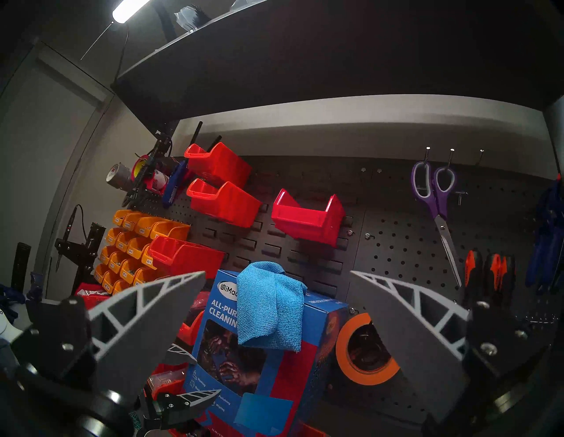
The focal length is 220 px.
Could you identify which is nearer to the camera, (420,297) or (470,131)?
(420,297)

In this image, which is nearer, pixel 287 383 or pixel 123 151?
pixel 287 383

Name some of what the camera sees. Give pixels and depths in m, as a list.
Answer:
- orange tape roll [365,347]: 0.345 m

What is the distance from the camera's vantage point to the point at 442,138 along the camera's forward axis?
52.2cm

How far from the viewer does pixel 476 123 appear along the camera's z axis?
0.489 metres

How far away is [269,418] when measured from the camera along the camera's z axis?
0.741 ft

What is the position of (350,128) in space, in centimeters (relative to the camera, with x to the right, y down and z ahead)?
(23.0, -28.2, 66.0)

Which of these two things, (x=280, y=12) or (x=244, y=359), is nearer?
(x=244, y=359)

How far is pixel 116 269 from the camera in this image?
26.07 inches

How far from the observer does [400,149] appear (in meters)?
0.567

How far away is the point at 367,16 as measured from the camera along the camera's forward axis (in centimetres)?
32.5

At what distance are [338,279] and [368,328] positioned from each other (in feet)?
0.357

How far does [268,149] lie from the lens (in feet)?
2.572

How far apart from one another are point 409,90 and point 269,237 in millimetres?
499

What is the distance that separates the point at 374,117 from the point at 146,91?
825 millimetres

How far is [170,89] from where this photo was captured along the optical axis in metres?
0.697

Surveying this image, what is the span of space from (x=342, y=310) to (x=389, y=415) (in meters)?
0.230

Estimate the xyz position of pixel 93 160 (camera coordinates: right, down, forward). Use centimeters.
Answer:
(-171.0, -52.0, 173.4)
